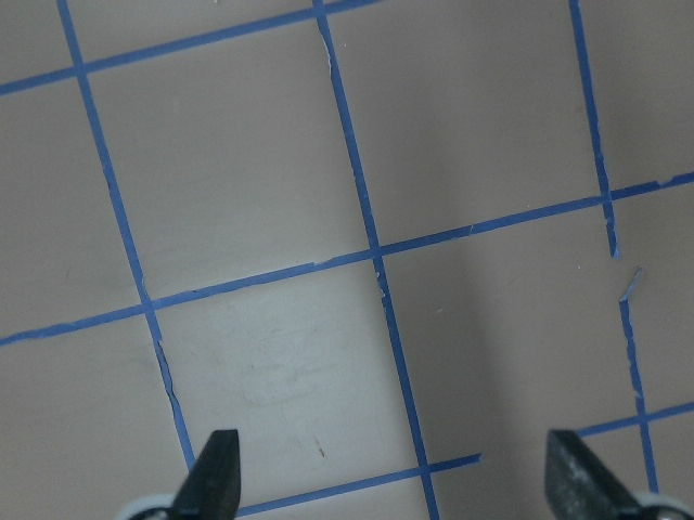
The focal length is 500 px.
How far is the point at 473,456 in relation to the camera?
0.529 metres

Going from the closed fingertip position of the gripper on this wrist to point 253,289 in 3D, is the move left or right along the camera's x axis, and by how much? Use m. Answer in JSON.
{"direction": "left", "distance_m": 0.113}

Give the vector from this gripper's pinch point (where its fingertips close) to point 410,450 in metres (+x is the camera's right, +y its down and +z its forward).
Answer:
(0.051, 0.140, 0.368)

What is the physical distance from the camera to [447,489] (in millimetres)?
529

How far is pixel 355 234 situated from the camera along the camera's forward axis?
20.66 inches

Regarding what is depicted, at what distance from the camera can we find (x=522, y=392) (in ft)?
1.731

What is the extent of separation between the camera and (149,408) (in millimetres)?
527

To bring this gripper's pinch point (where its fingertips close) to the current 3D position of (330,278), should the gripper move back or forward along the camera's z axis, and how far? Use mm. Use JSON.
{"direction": "forward", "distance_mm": 365}

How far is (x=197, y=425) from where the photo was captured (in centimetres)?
52.7

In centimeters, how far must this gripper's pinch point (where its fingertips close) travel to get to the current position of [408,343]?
37.1

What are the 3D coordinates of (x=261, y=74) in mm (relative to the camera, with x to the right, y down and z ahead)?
(-91, -195, 522)

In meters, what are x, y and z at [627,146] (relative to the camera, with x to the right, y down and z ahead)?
(0.289, -0.120, 0.524)

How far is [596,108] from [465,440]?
373 mm

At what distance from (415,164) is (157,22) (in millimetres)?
305

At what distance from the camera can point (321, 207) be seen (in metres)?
0.524

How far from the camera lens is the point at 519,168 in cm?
52.4

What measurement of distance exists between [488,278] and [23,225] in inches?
19.24

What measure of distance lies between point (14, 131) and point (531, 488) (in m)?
0.658

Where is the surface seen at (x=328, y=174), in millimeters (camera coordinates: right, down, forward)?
(-23, -91, 524)

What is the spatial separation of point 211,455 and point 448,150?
17.71 inches

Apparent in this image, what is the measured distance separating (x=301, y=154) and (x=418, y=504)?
0.387 metres

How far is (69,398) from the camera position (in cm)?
52.7
